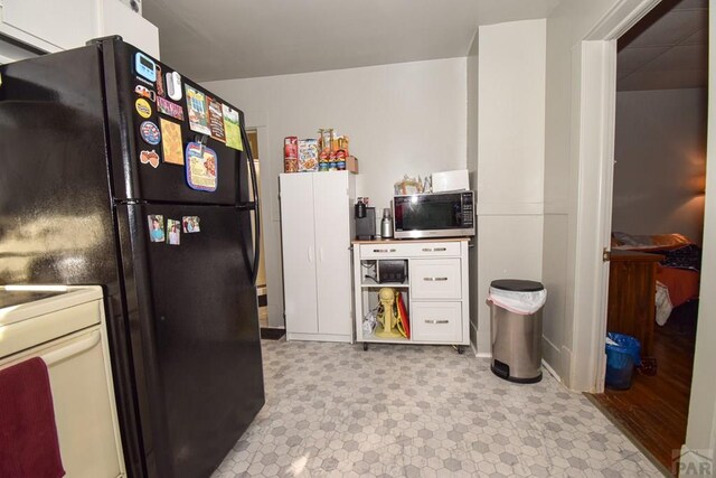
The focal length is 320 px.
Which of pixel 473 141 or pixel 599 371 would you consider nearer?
pixel 599 371

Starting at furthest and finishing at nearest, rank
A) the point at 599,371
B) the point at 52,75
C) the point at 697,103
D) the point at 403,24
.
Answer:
the point at 697,103
the point at 403,24
the point at 599,371
the point at 52,75

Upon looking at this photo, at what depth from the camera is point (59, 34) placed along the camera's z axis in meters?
1.23

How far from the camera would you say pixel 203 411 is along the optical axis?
4.10ft

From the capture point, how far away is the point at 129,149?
979 millimetres

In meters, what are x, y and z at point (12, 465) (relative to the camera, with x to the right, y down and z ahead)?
(-0.82, 0.54, 0.76)

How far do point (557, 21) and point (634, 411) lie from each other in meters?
2.38

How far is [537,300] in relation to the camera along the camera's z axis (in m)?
2.04

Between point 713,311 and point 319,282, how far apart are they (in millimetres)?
2266

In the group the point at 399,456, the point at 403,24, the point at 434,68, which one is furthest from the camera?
the point at 434,68

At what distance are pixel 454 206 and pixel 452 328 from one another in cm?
95

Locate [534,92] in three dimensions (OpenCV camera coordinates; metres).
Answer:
(1.26, -1.05, 2.27)

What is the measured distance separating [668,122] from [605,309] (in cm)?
344

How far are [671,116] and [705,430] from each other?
14.0 feet

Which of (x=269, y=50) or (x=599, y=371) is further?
(x=269, y=50)

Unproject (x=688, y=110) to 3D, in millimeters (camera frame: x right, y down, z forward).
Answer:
(3914, -1523, 3760)

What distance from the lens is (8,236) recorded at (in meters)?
1.13

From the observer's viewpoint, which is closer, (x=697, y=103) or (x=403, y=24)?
(x=403, y=24)

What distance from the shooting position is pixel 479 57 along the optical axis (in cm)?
232

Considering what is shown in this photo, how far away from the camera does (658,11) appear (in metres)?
2.19

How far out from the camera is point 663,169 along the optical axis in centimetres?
381

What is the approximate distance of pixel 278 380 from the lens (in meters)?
2.19

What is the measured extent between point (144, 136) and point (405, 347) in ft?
7.64
